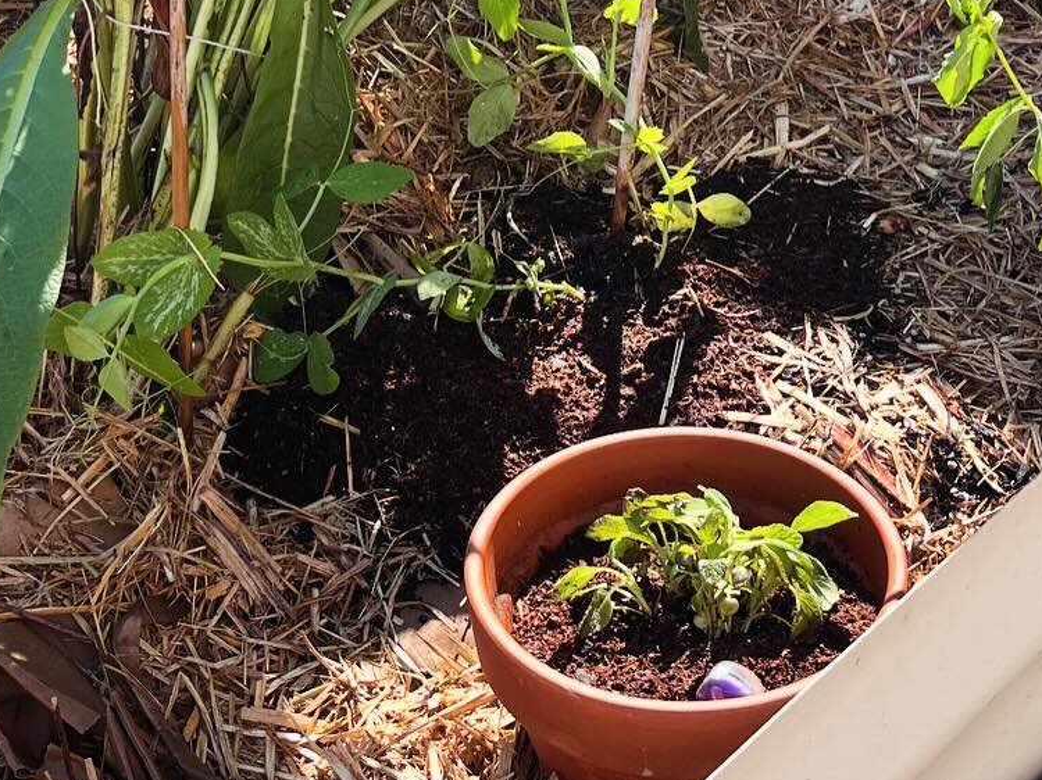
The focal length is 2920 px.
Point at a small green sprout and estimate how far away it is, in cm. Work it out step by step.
Location: (705, 564)
Edges: (557, 579), (824, 564)
Size in pixels = sqrt((824 - 557)**2 + (579 - 564)**2) = 267 px
True size ~ 11.1 cm
Depth = focal length * true size / size in pixels = 2920 * 11.1 / 267 = 121.4 cm
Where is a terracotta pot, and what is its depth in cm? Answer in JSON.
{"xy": [609, 725], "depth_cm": 114.2}
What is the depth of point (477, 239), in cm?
148.7
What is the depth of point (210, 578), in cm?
130.5
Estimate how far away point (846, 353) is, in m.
1.433
